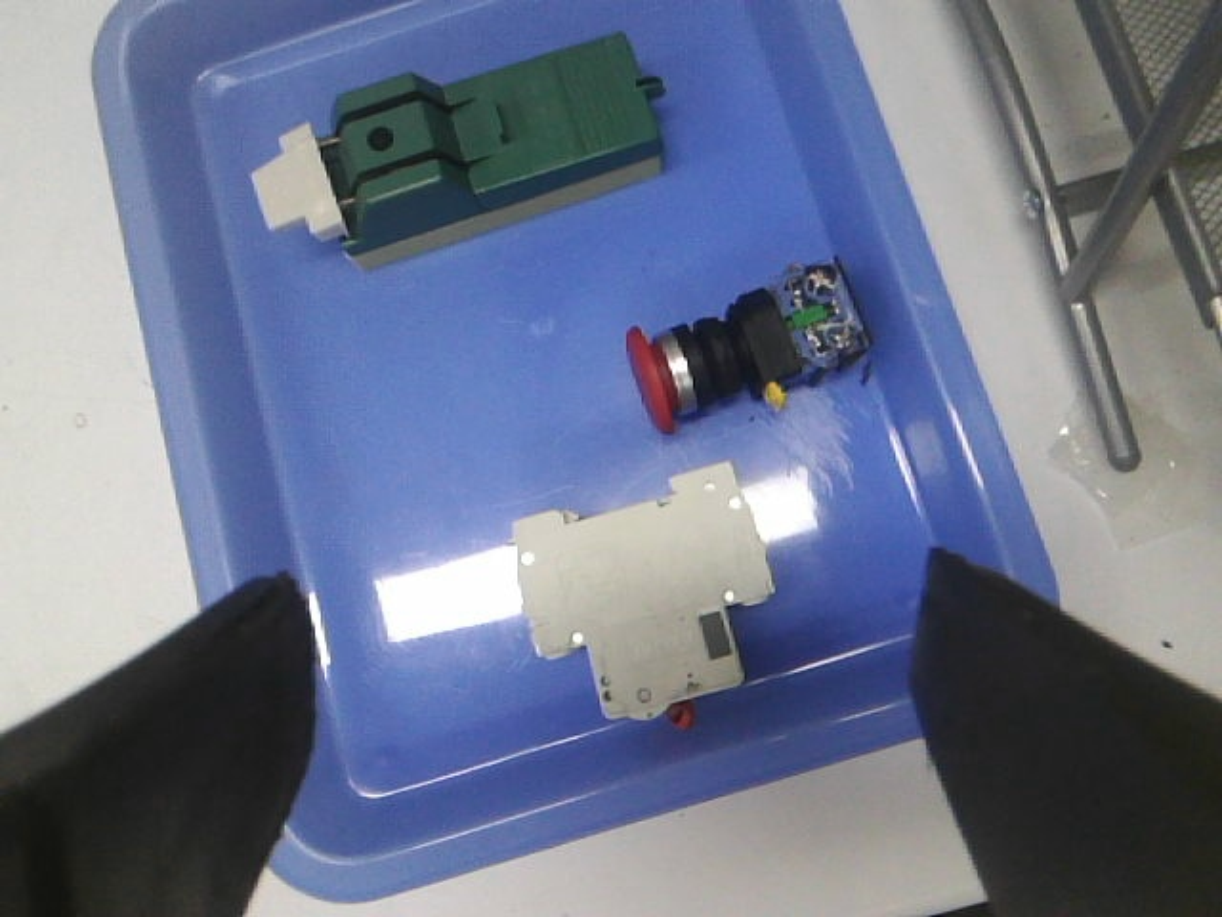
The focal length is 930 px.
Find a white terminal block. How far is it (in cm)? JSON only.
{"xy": [640, 612], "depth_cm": 29.3}
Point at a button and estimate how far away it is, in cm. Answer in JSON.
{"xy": [736, 352], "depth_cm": 31.6}
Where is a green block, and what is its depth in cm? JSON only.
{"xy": [480, 155], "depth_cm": 32.9}
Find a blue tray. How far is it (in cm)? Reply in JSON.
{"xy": [327, 440], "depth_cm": 34.9}
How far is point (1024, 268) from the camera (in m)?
0.34
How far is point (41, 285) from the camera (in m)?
0.37
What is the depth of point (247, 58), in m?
0.38
